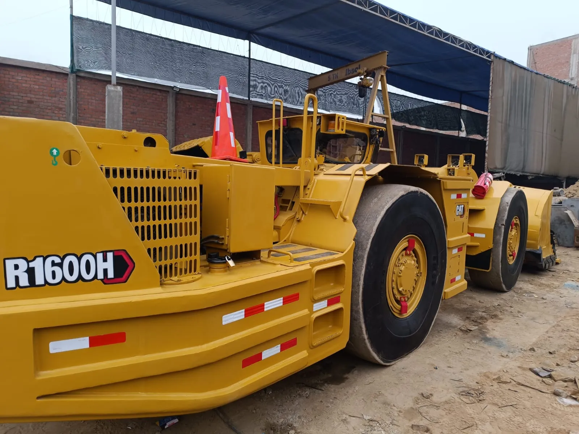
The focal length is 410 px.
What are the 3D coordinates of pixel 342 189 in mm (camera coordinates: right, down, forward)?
(364, -189, 2820)

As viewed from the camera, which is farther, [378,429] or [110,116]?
[110,116]

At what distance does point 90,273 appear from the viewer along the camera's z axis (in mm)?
1646

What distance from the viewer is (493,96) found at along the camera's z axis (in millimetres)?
11750

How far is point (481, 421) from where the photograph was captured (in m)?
2.55

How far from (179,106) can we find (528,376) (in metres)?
9.05

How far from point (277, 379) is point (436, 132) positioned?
56.7ft

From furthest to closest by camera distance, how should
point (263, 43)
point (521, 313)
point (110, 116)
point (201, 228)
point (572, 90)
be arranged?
point (572, 90) > point (263, 43) > point (110, 116) > point (521, 313) > point (201, 228)

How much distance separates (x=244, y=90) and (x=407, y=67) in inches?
256

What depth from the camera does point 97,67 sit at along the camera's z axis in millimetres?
8578

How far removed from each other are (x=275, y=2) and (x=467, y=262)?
7.36 m

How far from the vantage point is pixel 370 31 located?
1100cm

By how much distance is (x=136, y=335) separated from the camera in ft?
5.54

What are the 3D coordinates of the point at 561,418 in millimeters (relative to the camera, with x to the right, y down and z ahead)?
(1735, 1286, 2604)

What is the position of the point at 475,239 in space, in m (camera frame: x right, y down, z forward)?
(2.31, 0.28, 5.05)

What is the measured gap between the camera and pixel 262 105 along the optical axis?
11.5 meters

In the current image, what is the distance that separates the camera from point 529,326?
4.27m

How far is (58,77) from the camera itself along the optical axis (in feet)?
27.0

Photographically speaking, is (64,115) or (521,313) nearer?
(521,313)

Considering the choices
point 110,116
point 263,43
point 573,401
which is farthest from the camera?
point 263,43

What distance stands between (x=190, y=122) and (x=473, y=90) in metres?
13.0

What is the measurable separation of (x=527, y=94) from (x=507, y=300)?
33.8 feet

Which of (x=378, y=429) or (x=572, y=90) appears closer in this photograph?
(x=378, y=429)
